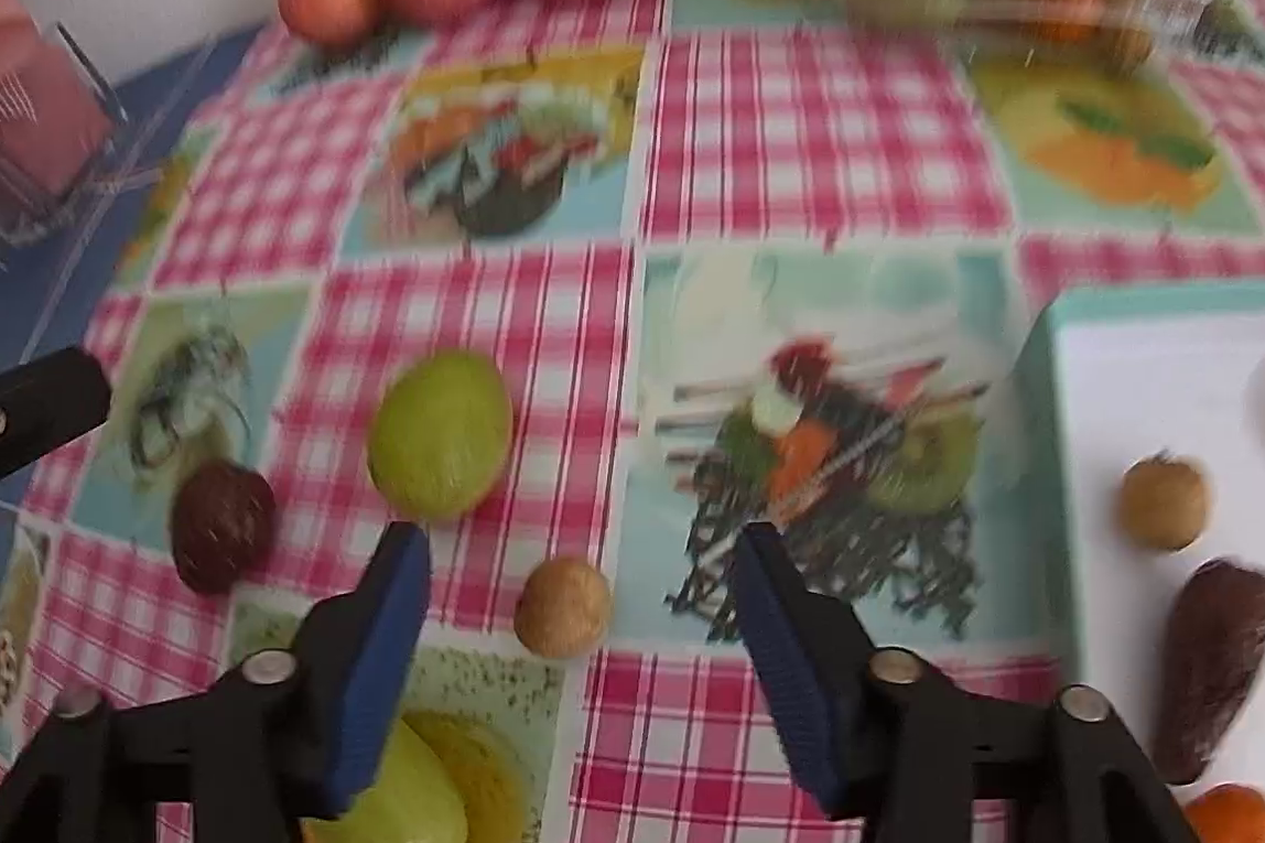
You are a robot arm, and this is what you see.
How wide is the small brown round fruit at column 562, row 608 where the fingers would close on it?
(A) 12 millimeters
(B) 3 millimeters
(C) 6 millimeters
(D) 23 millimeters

D

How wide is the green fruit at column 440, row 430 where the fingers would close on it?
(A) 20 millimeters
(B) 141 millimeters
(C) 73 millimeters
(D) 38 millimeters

D

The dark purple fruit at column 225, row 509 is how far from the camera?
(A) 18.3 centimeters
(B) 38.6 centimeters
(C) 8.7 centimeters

A

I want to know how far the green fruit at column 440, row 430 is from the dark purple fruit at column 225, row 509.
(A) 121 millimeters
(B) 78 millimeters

B

